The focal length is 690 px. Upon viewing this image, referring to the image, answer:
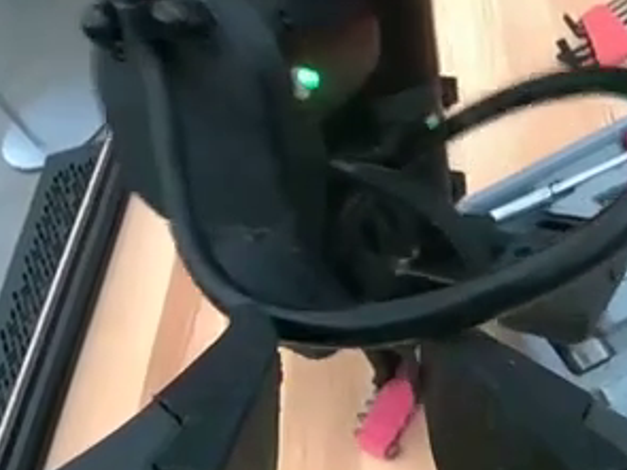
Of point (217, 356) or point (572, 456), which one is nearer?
point (572, 456)

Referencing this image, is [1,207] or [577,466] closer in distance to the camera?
[577,466]

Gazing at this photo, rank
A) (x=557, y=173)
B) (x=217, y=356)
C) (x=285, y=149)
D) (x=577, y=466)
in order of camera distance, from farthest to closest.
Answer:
1. (x=557, y=173)
2. (x=285, y=149)
3. (x=217, y=356)
4. (x=577, y=466)

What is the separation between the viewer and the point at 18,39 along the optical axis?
252.4cm

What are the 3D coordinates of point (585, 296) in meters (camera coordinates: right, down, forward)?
(0.088, 0.020, 0.225)

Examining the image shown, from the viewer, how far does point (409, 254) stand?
0.19 metres

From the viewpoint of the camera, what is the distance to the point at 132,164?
0.634 feet

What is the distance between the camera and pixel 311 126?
174 mm

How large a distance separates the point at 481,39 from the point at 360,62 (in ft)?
1.00

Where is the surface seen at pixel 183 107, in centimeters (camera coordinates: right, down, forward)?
(-3.2, -3.2, 16.9)

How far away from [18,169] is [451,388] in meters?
2.13

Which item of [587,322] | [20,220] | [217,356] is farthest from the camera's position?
[20,220]

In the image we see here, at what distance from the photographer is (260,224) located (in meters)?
0.17

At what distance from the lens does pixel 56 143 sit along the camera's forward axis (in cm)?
200.6

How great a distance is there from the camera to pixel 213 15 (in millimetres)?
161

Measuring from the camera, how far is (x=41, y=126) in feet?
6.88

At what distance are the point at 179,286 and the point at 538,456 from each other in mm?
380

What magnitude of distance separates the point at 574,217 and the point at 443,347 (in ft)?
0.86

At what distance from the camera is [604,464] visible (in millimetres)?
61

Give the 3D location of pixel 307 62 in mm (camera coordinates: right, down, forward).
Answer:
(-2, -44, 176)

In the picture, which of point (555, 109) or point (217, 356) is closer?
point (217, 356)

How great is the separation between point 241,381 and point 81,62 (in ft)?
7.84

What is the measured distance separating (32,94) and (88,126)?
37.9cm
